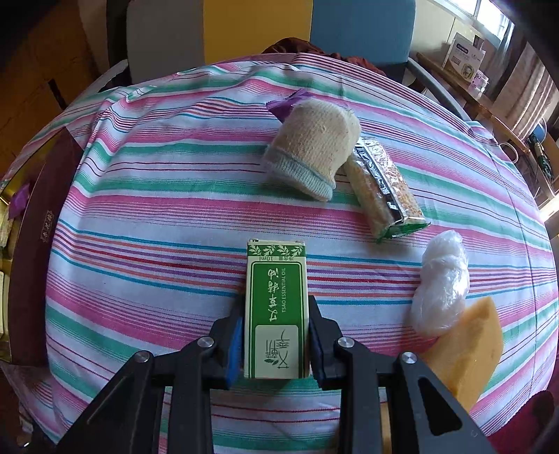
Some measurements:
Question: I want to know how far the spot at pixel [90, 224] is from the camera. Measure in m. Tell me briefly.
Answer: Looks like 0.144 m.

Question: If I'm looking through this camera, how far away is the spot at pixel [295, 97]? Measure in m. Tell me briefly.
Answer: Maybe 0.165 m.

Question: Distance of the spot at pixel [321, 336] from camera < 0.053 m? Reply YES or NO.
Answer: NO

